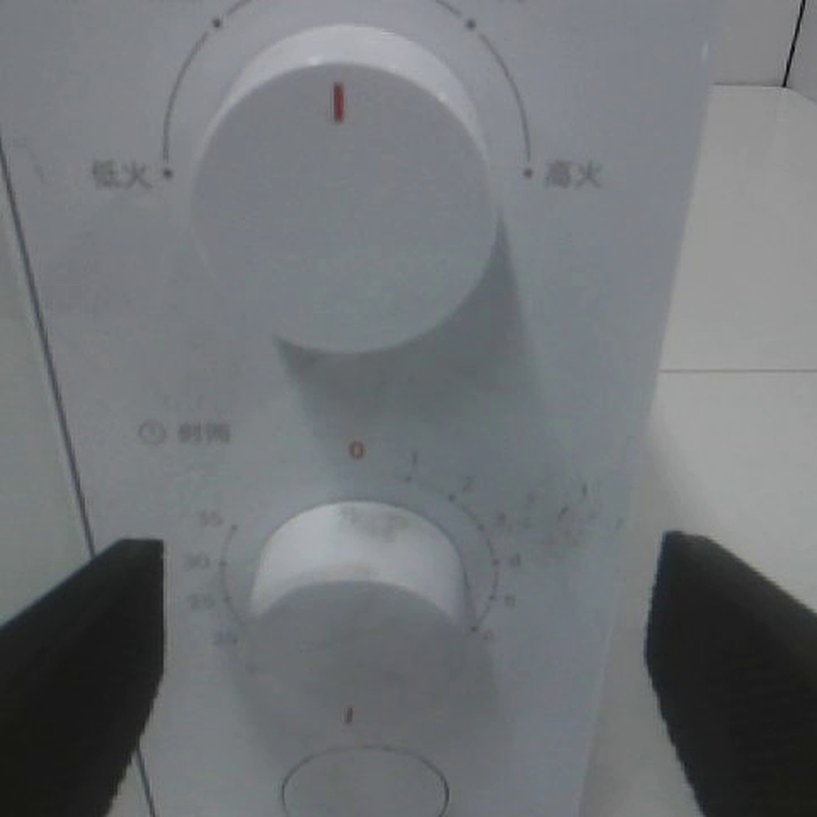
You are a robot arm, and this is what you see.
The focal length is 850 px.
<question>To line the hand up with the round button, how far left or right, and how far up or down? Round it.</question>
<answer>Left by 1 centimetre; down by 7 centimetres</answer>
